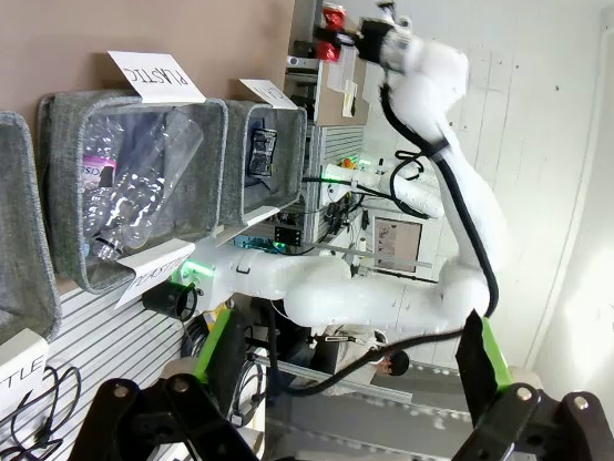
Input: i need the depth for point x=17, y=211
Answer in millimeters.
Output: 328 mm.
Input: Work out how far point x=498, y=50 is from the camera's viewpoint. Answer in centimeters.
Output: 237.6 cm.
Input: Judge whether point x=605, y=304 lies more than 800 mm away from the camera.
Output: Yes.
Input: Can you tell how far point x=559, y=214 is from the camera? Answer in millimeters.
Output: 2483 mm.
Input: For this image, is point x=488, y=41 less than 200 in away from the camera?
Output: Yes.
